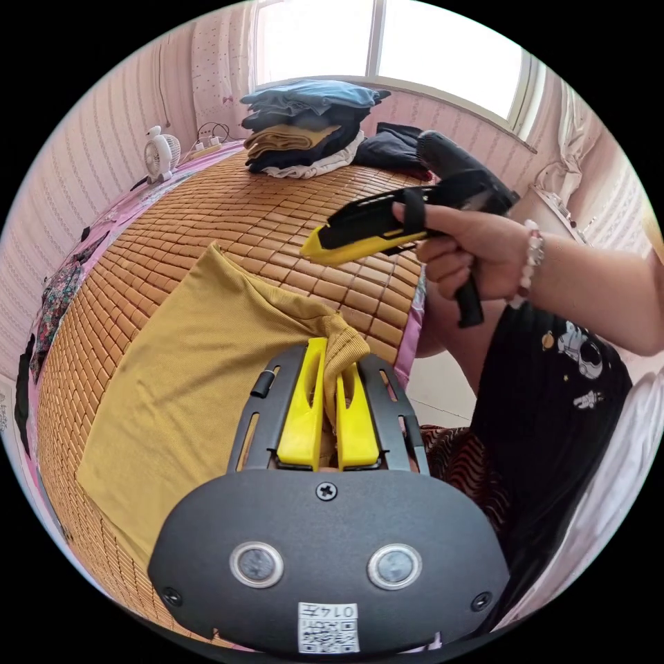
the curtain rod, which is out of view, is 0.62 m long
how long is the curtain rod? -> 0.62 m
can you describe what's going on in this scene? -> someone is using a pair of handheld grippers with bright jaw tips to handle a piece of clothing on a bed covered with a tiled mat. a pile of clothes sits further back near a window, with a small fan off to the left. the walls are patterned and the room is lit by daylight.
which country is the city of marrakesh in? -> morocco
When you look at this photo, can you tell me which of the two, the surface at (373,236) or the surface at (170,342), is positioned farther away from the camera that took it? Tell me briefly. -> The surface at (170,342).
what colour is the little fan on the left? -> white
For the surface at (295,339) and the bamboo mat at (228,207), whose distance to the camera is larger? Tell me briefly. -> The bamboo mat at (228,207) is the more distant one.
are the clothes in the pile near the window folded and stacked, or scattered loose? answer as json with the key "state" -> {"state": "folded and stacked"}
